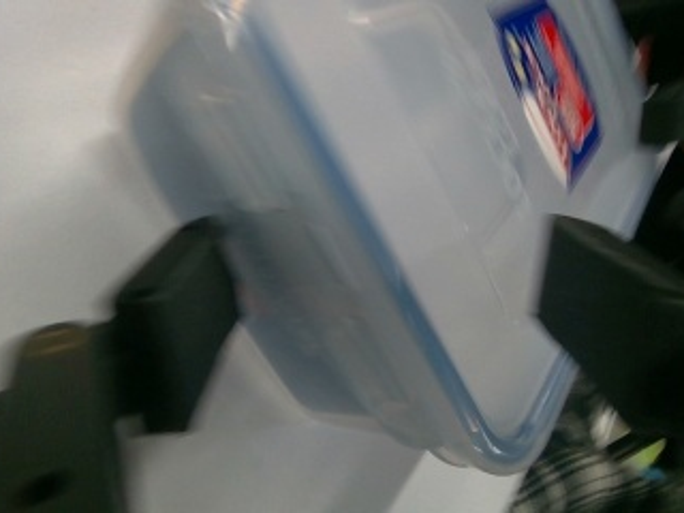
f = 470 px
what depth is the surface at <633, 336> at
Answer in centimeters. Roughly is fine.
~8 cm
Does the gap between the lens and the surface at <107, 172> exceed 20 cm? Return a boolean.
false
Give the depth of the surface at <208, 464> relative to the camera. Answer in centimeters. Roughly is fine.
~12 cm
